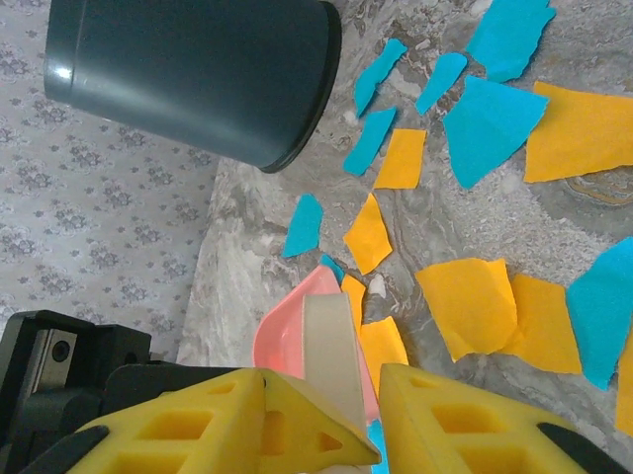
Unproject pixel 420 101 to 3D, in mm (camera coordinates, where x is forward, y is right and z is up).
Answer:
(309, 83, 110)

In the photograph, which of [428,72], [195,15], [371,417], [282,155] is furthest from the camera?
[282,155]

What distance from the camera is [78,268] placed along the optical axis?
26.77 inches

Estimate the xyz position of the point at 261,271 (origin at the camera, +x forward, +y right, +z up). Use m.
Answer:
(0.500, -0.073, -0.044)

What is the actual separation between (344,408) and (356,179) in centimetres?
28.9

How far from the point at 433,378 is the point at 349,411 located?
0.02 m

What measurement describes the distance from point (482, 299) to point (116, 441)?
8.30 inches

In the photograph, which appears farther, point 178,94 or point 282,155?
point 282,155

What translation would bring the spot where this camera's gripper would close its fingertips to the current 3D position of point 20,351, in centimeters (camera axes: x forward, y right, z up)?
(1.1, -8.2, 0.4)

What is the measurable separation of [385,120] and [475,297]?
18.2 centimetres

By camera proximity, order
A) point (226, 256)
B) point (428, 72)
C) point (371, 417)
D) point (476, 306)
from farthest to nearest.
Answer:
point (226, 256), point (428, 72), point (371, 417), point (476, 306)

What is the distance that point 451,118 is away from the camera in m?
0.28

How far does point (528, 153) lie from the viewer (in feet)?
0.73

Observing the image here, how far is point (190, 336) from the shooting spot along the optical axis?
2.308 ft

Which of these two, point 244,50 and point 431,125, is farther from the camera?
point 244,50

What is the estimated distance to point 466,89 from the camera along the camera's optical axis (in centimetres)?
27.1

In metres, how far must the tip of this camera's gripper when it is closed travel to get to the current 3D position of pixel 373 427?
0.22

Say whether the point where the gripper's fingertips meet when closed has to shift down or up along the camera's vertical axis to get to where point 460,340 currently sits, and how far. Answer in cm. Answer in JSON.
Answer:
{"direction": "down", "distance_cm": 2.8}

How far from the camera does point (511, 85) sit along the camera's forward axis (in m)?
0.24

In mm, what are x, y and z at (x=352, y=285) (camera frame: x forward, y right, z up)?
(334, 30, -42)

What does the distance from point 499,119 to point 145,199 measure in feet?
2.15

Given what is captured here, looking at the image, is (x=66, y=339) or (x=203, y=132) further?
(x=203, y=132)

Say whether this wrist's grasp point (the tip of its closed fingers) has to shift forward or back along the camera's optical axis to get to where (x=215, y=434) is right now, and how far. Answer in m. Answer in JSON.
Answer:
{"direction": "back", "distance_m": 0.032}

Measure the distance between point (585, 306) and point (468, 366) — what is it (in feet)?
0.24

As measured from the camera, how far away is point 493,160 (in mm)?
243

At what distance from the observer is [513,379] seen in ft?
0.68

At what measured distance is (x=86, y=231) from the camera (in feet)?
2.24
